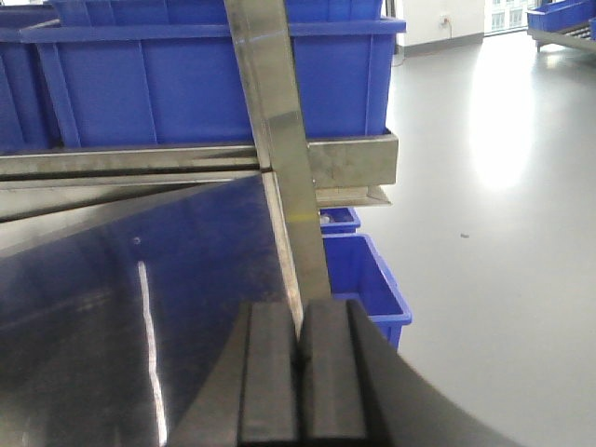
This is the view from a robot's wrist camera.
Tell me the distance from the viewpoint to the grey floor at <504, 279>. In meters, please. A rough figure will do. 1.36 m
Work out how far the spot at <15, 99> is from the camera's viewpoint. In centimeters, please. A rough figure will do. 62 cm
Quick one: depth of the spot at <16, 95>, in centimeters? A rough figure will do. 61 cm
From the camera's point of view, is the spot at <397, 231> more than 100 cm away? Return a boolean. true
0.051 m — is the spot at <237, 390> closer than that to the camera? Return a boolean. false
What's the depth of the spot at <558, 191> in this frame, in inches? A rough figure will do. 67 in
